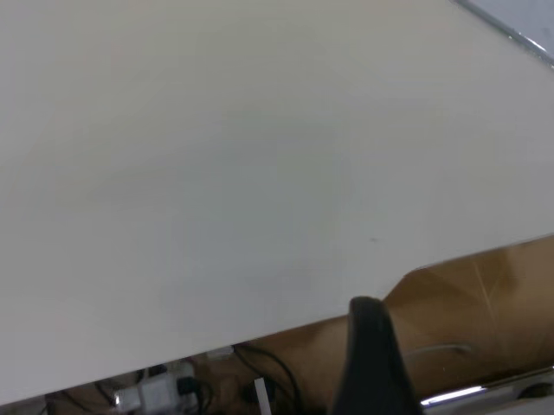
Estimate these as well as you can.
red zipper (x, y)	No red zipper visible.
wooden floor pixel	(x=467, y=295)
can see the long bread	False.
